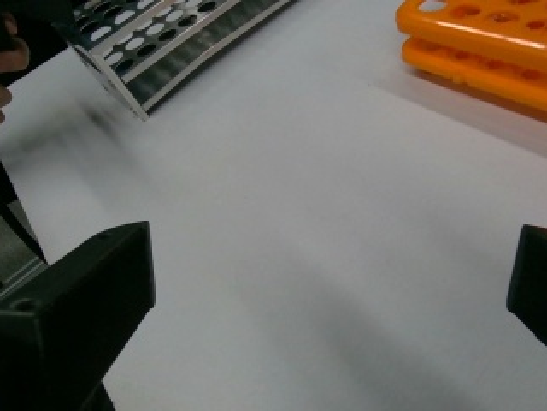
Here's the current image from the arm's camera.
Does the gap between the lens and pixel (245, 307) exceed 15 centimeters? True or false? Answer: True
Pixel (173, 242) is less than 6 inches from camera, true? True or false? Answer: False
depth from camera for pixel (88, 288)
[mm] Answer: About 69 millimeters
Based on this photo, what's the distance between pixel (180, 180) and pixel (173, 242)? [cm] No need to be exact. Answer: About 5 centimeters
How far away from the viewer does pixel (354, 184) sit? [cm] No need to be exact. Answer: About 23 centimeters
